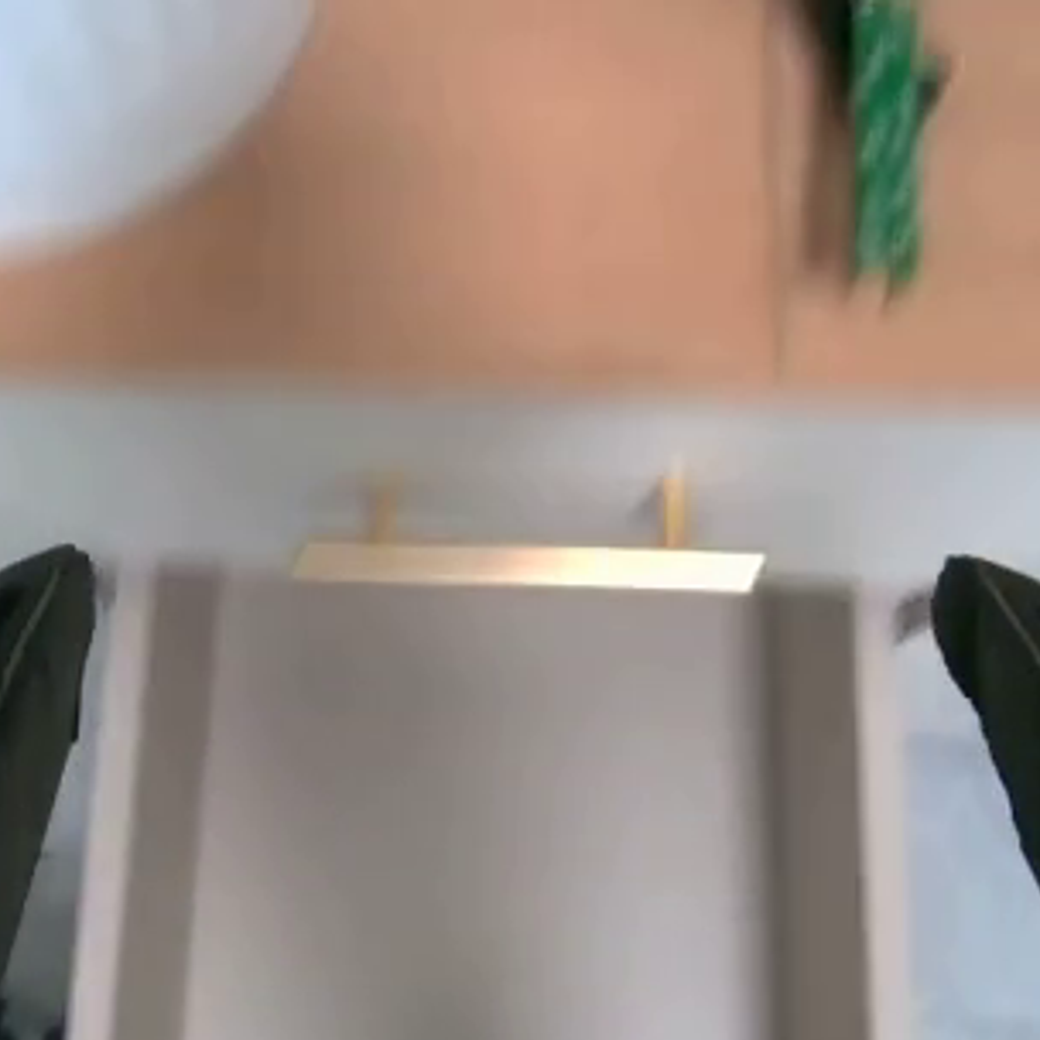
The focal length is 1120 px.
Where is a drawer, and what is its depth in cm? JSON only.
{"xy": [494, 942], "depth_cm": 60.6}
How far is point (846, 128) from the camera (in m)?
0.247
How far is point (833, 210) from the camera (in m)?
0.242
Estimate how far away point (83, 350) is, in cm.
23.7
